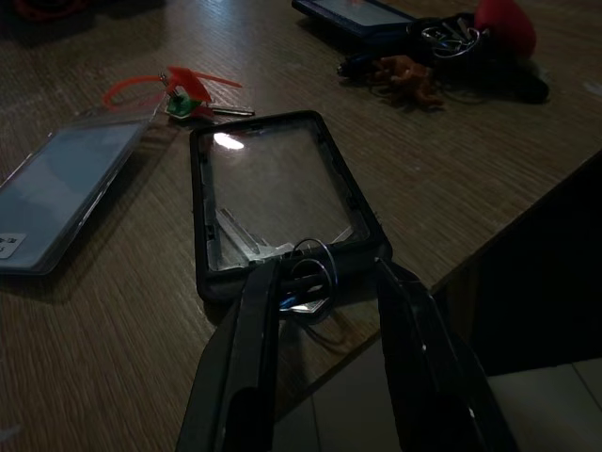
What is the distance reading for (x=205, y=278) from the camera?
5.20 inches

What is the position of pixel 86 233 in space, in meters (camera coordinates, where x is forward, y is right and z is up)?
(0.156, -0.089, -0.002)

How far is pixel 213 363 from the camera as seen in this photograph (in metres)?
0.070

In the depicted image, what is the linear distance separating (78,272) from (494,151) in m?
0.187

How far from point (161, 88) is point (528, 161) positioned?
201 millimetres

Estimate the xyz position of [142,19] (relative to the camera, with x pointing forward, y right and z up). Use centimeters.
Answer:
(30.4, -12.8, 17.1)

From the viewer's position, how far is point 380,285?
0.355ft

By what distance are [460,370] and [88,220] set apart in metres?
0.154

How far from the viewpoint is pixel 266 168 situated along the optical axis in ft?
0.572

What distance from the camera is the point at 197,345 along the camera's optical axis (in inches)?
4.80

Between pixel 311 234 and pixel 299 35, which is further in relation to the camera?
pixel 299 35

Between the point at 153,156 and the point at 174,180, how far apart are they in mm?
24

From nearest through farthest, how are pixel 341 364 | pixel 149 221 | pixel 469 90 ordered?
1. pixel 341 364
2. pixel 149 221
3. pixel 469 90

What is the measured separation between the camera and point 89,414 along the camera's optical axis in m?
0.110

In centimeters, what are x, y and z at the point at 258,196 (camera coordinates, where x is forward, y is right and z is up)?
(16.2, -1.8, 1.4)

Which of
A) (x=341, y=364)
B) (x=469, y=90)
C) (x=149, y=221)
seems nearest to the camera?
(x=341, y=364)

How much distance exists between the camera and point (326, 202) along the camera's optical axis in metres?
0.158

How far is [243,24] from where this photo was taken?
0.938 feet

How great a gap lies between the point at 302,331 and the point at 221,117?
0.133 meters

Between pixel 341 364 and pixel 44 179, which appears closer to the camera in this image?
pixel 341 364

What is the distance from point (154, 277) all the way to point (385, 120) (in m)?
0.136

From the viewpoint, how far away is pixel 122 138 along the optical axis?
0.181 meters

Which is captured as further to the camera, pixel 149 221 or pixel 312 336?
pixel 149 221
